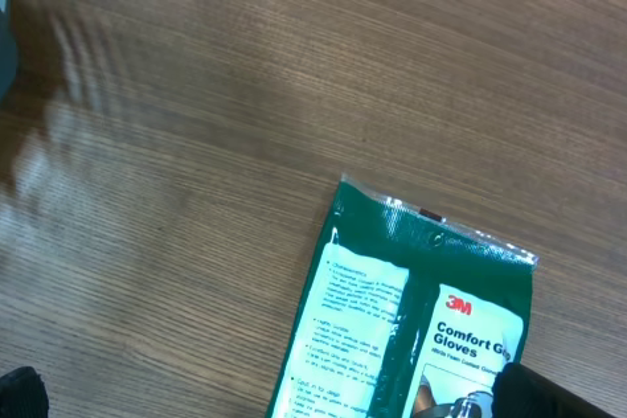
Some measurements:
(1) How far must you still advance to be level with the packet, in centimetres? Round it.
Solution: About 13 cm.
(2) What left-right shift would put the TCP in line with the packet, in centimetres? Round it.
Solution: Right: 8 cm.
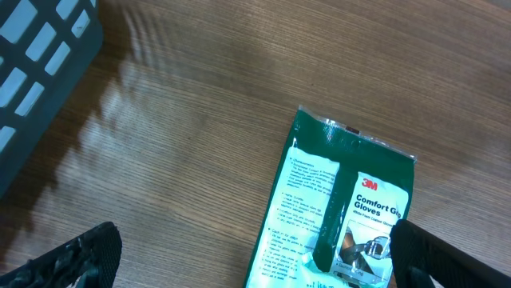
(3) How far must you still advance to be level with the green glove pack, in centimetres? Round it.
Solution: About 12 cm.
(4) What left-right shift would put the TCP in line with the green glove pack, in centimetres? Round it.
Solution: Right: 8 cm.
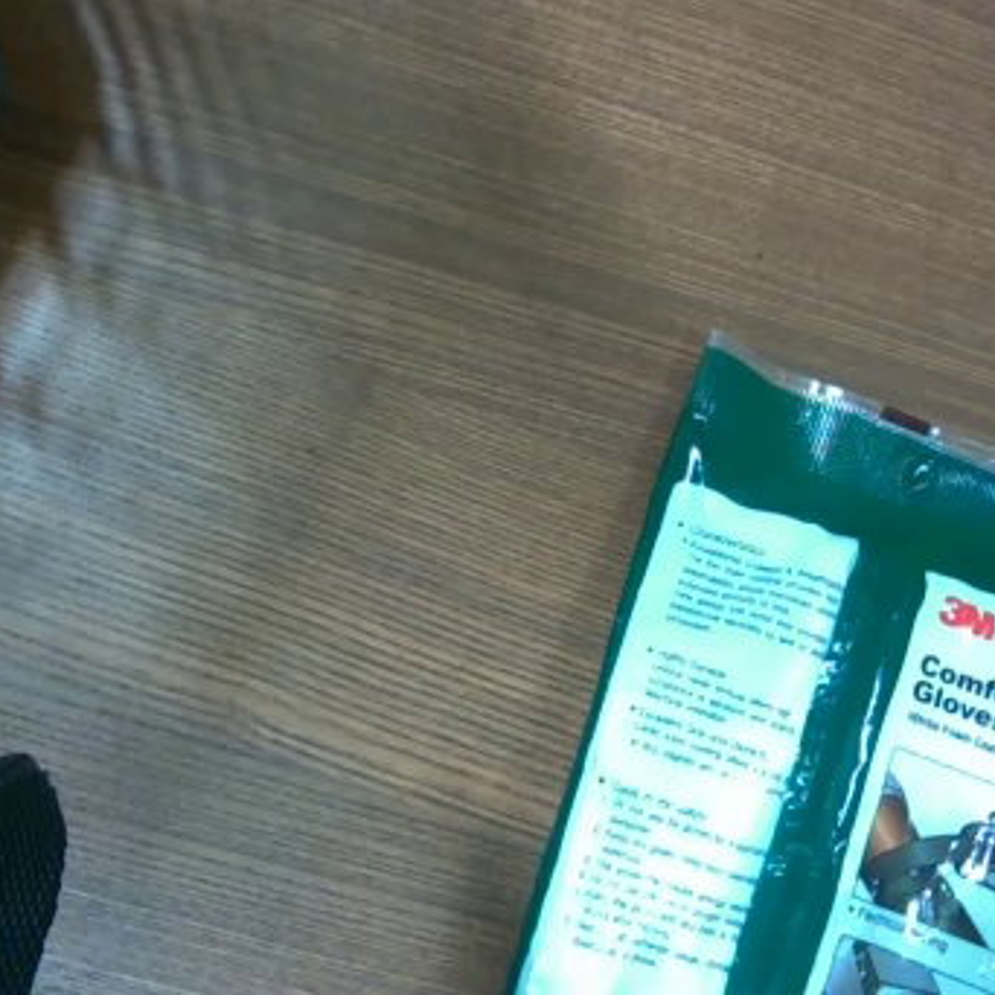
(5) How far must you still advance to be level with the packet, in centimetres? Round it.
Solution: About 13 cm.
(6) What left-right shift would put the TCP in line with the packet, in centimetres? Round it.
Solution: Right: 8 cm.
